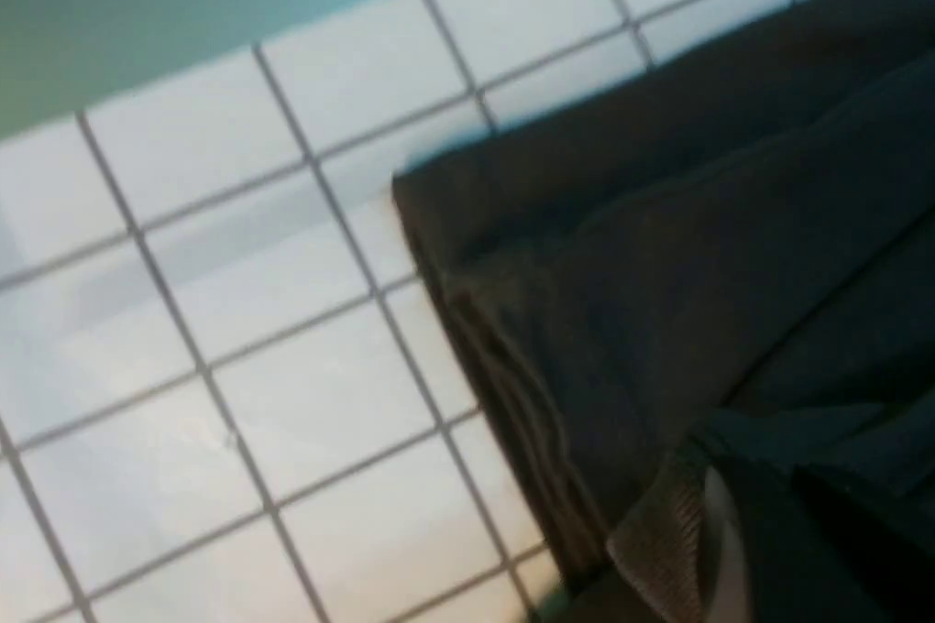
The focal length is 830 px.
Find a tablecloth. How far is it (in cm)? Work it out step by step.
Position in the image: (642, 245)
Edges: (698, 50), (868, 402)
Size in pixels = sqrt((868 - 698)^2 + (402 - 50)^2) = 391 px
Physical size ≈ 10.5 cm
Distance from the camera = focal length * physical size / size in pixels = 830 * 10.5 / 391 = 22.3 cm
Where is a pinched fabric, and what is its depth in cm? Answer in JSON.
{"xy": [753, 266], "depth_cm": 22.1}
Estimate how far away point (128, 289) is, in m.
0.207
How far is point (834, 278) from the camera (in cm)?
22.4
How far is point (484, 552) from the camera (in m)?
0.210
